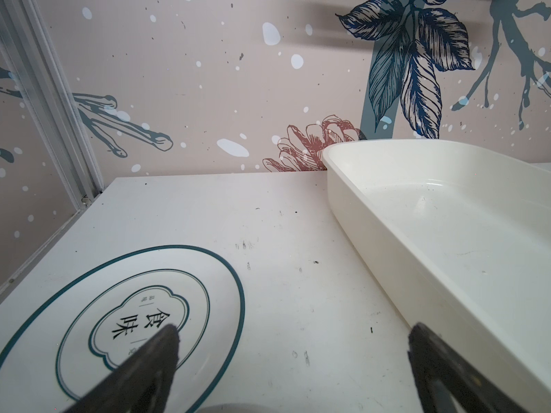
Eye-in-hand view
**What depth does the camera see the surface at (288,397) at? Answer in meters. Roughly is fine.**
0.18 meters.

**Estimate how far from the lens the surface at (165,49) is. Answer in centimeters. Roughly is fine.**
It's roughly 39 centimeters from the lens.

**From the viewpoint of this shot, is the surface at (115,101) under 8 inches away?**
no

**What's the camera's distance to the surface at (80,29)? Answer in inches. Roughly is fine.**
Approximately 14 inches.

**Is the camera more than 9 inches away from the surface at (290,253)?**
yes

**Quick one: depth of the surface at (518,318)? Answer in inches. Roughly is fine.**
9 inches or so.

